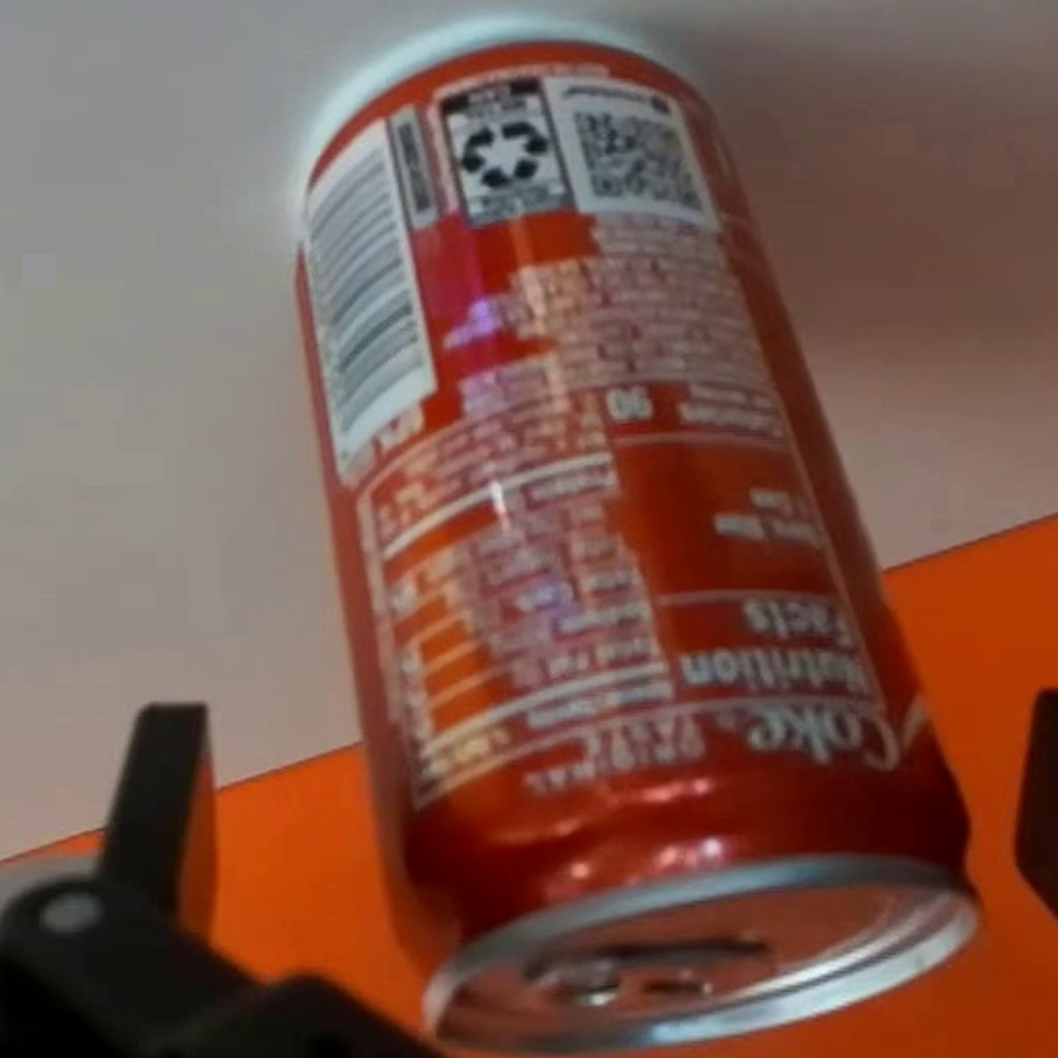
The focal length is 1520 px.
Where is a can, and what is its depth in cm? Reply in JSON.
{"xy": [656, 763], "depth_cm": 12.9}
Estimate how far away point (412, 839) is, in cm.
14.1
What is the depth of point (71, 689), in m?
0.304
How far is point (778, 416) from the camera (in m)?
0.152
